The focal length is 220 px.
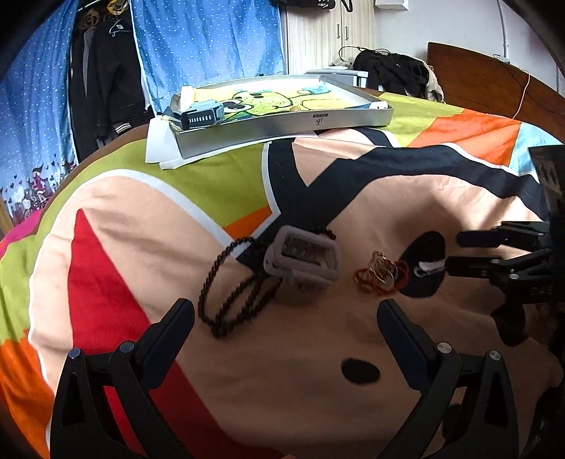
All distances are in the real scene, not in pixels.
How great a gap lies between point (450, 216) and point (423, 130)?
0.654ft

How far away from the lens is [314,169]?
0.23 metres

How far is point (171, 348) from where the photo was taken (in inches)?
3.02

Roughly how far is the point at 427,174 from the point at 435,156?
45 millimetres

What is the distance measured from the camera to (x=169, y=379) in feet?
0.35

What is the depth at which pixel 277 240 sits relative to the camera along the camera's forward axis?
0.16 metres

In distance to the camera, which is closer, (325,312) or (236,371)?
(236,371)

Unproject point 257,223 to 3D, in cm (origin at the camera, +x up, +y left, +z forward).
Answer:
(1.4, 2.6, 20.8)

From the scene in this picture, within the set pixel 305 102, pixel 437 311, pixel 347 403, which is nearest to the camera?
pixel 347 403

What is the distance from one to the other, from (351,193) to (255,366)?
0.632 ft

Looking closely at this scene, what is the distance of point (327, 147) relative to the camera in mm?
276

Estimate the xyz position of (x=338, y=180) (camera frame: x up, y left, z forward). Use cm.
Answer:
(6.3, -6.1, 23.0)

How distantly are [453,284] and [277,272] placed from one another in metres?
0.18

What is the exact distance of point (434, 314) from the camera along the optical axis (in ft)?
0.46

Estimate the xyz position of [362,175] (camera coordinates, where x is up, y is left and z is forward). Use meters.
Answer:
(0.073, -0.092, 0.236)

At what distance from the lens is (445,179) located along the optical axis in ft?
0.80

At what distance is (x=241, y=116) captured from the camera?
0.966ft

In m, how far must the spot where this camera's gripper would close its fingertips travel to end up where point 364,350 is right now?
0.07

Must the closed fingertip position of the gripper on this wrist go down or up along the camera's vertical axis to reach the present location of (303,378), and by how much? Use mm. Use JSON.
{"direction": "down", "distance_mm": 47}

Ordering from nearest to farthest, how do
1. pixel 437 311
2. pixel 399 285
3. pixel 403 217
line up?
pixel 437 311
pixel 399 285
pixel 403 217

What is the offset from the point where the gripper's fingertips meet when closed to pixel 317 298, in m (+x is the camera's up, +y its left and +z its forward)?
(-0.017, -0.029, 0.047)

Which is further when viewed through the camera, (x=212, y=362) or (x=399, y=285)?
(x=399, y=285)

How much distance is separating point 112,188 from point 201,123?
0.13m

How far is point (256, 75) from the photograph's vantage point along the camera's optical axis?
751mm

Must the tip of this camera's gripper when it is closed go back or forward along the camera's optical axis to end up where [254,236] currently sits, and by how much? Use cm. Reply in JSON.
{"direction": "forward", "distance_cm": 7.3}

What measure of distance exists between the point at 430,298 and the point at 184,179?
0.880 feet

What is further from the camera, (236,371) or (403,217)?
(403,217)
